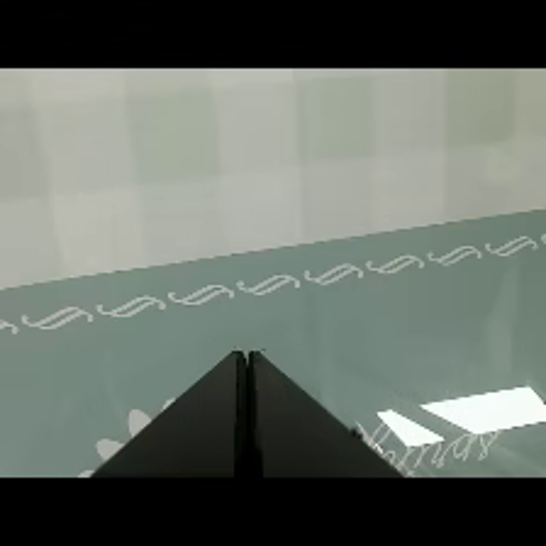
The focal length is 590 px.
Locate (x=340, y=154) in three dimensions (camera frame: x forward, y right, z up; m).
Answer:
(0.291, 0.043, 0.064)

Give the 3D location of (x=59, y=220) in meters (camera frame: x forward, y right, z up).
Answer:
(0.269, -0.090, 0.029)

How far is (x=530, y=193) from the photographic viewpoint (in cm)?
32.2

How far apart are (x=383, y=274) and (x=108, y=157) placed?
0.154 m

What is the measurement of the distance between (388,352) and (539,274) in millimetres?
100

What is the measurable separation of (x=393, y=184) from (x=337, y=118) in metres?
0.046

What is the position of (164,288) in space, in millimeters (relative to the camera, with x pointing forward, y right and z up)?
(290, -44, -3)

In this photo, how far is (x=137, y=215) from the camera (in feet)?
0.908

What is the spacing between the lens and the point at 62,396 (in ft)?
0.958

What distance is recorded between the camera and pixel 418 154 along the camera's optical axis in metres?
0.301

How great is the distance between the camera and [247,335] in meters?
0.306

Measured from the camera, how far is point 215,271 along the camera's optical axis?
29.4 cm

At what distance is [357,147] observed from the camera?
292 millimetres

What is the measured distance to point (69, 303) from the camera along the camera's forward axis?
11.07 inches

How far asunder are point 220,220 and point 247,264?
2.7cm

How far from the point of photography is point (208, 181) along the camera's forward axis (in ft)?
0.918

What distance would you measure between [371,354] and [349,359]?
1.3 centimetres

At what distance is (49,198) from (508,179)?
23.6 centimetres
